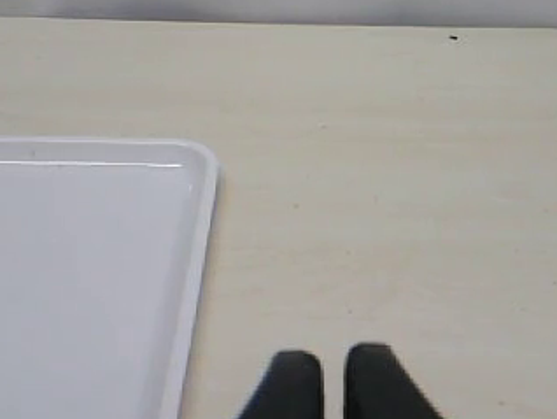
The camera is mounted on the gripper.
Give the depth of point (x=30, y=342) relative to the camera. Reply in plain English.
Relative to the camera, point (x=30, y=342) sits at a depth of 40.7 cm.
Of point (x=156, y=225) and point (x=347, y=90), which is a longer way from the camera? Reply in plain English.
Of the pair point (x=156, y=225) and point (x=347, y=90), the one farther out is point (x=347, y=90).
Tell me if point (x=239, y=344) is nearer to the camera than 30 cm. True or false?
False
Estimate the distance between the camera and point (x=445, y=290). Reply in plain English.
Point (x=445, y=290) has a depth from the camera of 43.8 cm.
